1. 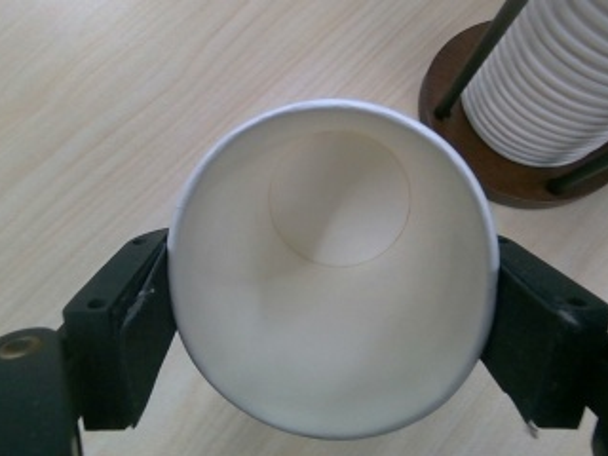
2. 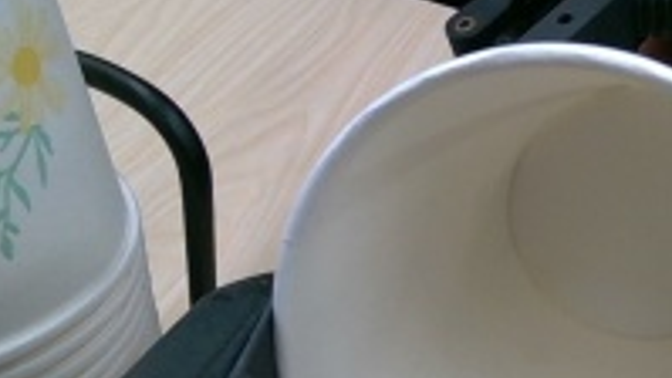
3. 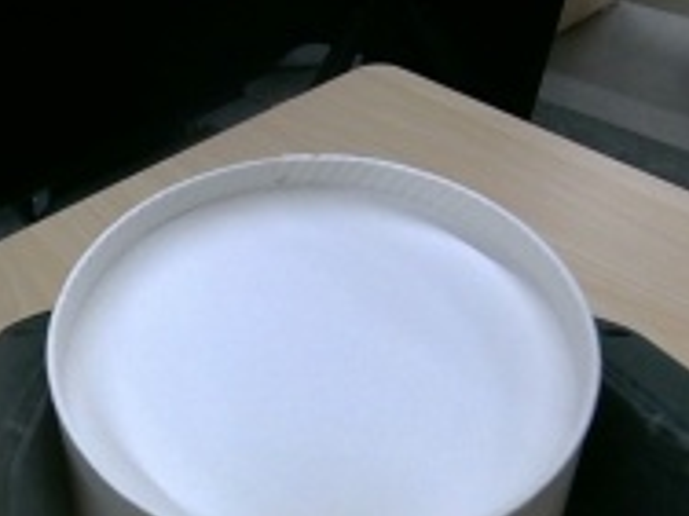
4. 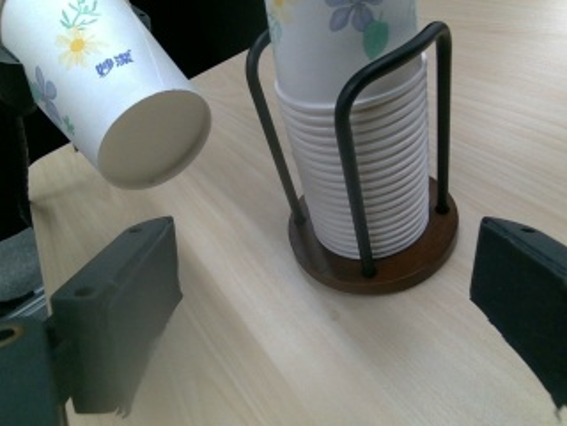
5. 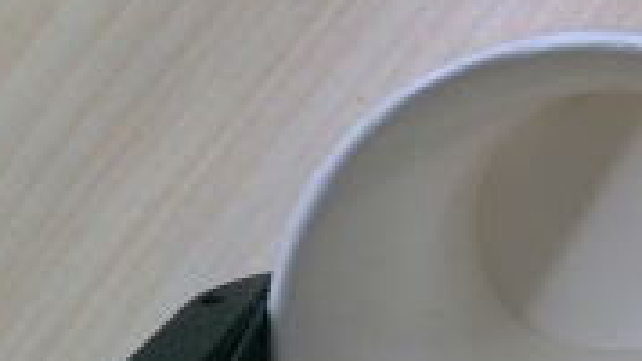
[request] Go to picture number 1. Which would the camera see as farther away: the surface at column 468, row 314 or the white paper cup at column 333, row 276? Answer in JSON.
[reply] {"result": "white paper cup at column 333, row 276"}
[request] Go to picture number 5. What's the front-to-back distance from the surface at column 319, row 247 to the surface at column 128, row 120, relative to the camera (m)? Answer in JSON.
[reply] {"result_m": 0.110}
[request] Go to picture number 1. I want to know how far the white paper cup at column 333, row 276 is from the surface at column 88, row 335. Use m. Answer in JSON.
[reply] {"result_m": 0.071}
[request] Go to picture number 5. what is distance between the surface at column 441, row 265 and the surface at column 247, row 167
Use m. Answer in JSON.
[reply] {"result_m": 0.081}
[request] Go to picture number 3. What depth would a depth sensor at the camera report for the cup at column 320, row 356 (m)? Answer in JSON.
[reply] {"result_m": 0.083}
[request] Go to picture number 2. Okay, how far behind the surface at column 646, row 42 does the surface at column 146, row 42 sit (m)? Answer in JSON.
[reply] {"result_m": 0.269}
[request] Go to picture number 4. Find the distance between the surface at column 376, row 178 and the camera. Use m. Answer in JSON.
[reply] {"result_m": 0.184}
